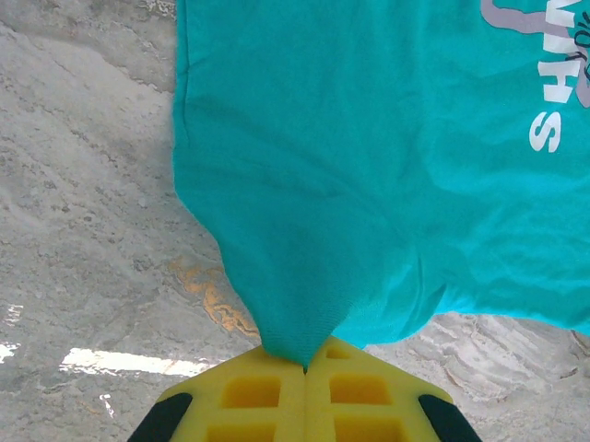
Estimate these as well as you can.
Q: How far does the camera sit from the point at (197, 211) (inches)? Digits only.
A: 6.1
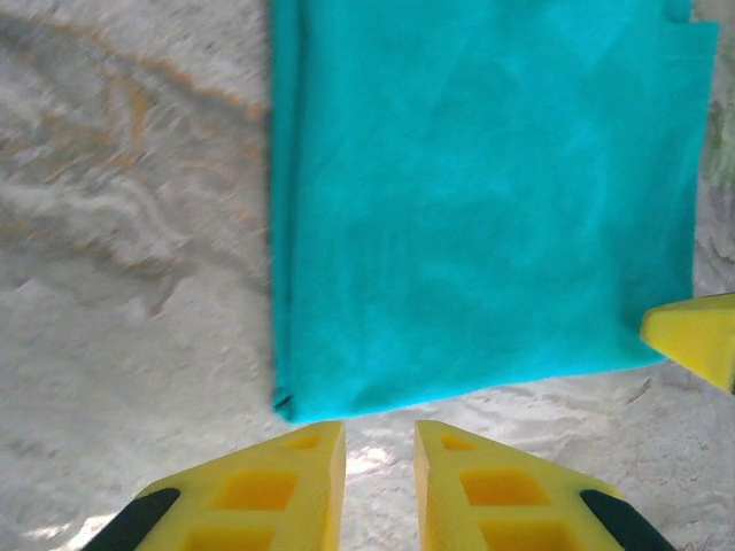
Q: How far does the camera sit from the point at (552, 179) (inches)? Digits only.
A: 7.5
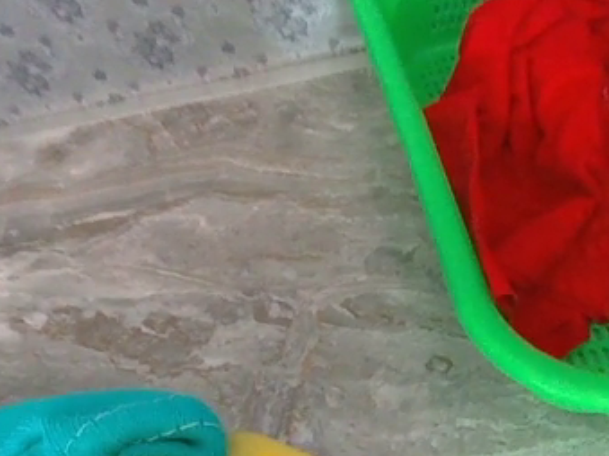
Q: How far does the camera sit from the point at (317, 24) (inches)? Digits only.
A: 23.0
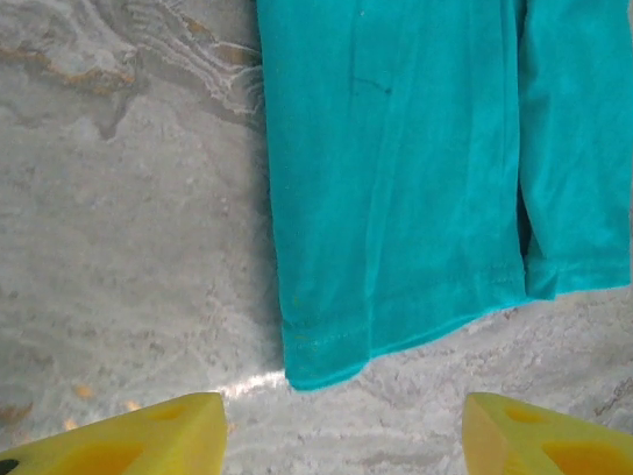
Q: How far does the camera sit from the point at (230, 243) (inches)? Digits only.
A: 5.2
